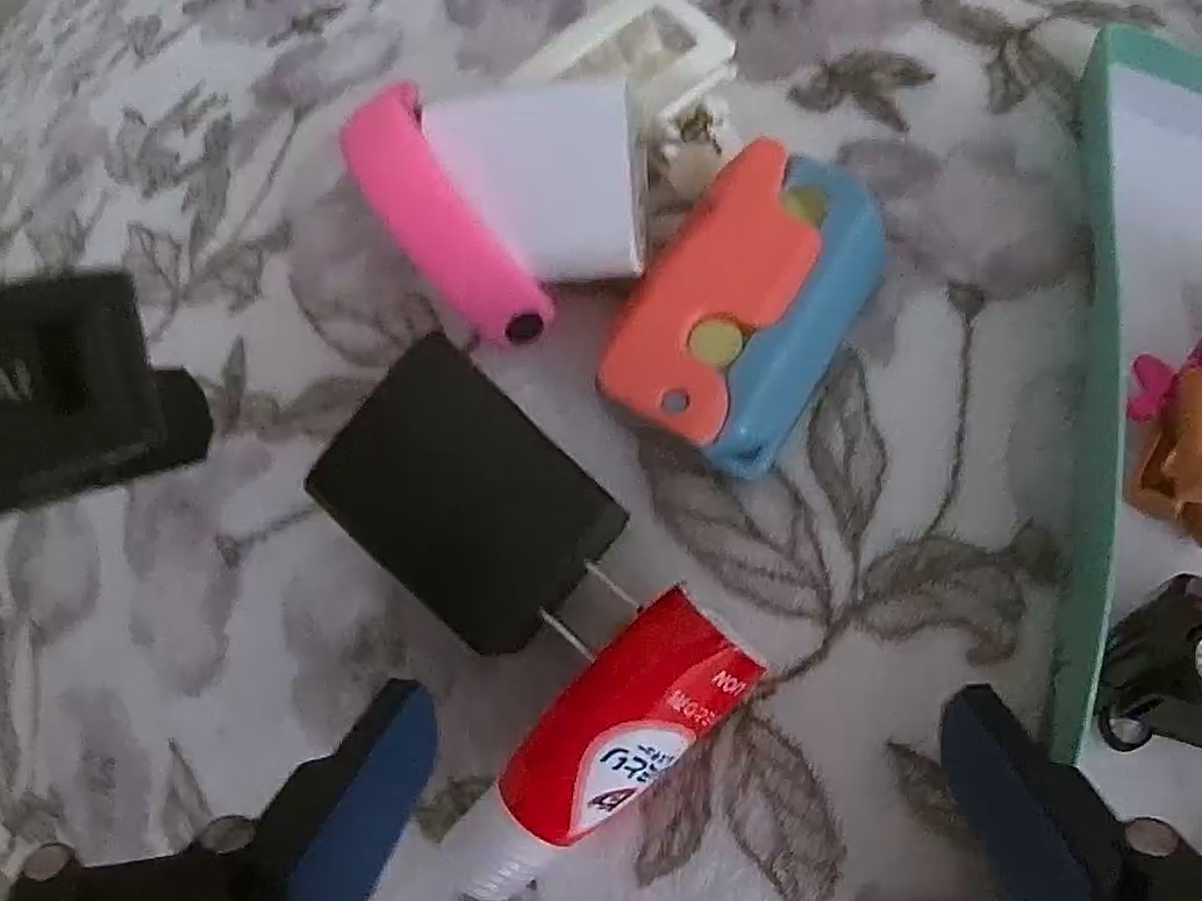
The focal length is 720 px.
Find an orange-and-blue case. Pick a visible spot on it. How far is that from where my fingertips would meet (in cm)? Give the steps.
Where the fingertips would meet: pixel (688, 686), depth ≈ 12.9 cm
Orange-and-blue case: pixel (738, 310), depth ≈ 13.4 cm
Forward = object depth − fingertip depth = 13.4 − 12.9 = 0.5 cm
Right of the fingertips ≈ 1.0 cm
Down from the fingertips ≈ -7.1 cm
Straight-line distance = √(forward² + right² + down²) = √(0.5² + 1.0² + (-7.1)²) = 7.2 cm
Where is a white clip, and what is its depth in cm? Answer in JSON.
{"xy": [657, 42], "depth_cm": 14.9}
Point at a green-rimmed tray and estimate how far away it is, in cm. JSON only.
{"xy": [1094, 366], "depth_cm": 12.9}
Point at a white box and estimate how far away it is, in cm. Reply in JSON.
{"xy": [543, 181], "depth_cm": 12.4}
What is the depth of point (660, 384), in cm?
13.1
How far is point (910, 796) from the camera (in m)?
0.127
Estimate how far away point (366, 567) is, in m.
0.152
